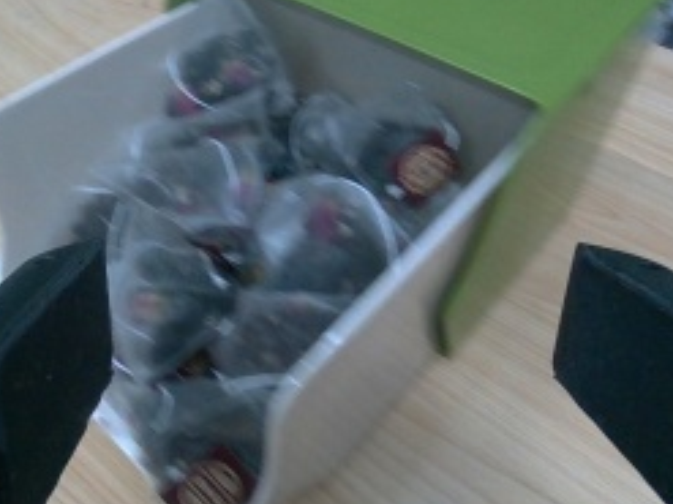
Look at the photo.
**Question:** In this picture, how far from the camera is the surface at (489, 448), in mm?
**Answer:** Seen from the camera, the surface at (489, 448) lies at a depth of 235 millimetres.

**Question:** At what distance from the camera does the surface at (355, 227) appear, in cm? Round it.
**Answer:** The surface at (355, 227) is at a depth of 18 centimetres.

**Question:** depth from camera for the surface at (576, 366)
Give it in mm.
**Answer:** The distance between the lens and the surface at (576, 366) is 97 millimetres.

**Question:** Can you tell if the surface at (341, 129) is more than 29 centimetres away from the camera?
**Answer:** Nope

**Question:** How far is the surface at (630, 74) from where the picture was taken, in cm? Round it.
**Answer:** The depth of the surface at (630, 74) is 25 centimetres.

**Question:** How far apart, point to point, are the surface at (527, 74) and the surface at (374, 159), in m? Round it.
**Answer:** The surface at (527, 74) and the surface at (374, 159) sit about 0.05 metres from each other.

